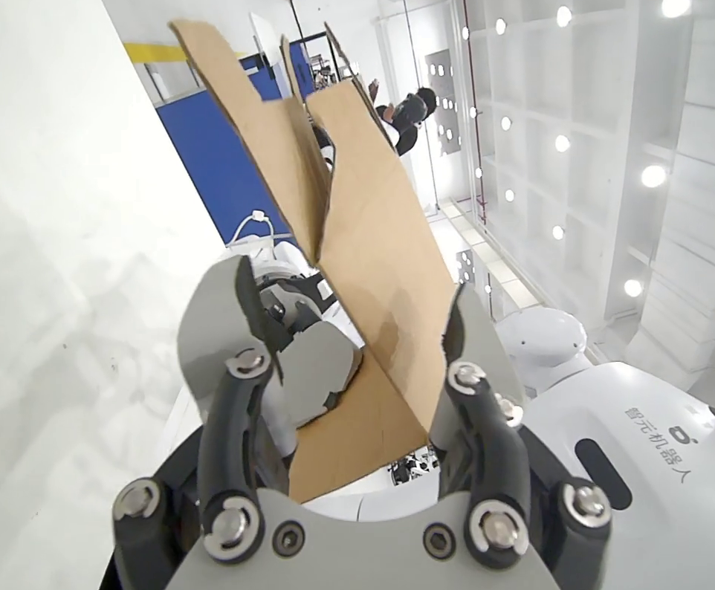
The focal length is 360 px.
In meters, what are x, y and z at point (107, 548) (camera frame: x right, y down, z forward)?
(-0.208, 0.211, 0.282)

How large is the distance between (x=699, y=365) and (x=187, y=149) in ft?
18.13

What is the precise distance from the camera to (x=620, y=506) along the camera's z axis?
11.76 inches

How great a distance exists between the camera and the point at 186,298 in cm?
50.3

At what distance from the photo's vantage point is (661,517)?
0.893 ft

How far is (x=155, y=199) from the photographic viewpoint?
488 millimetres

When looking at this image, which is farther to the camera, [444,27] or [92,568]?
[444,27]

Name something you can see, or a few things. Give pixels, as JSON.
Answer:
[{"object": "carton", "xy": [359, 203]}]

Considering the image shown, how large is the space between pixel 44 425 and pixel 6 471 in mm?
42

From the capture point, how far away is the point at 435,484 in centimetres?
41.7

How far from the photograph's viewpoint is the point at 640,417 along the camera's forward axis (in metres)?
0.33

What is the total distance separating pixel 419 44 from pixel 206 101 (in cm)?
679.9

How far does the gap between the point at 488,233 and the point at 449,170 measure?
5.055 feet

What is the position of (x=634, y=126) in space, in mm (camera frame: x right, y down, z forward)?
(3101, -1888, 3775)

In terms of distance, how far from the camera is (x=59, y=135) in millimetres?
347

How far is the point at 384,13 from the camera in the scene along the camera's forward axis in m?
6.01

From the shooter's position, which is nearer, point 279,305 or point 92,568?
point 279,305

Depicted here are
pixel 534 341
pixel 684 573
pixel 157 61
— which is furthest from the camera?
pixel 157 61
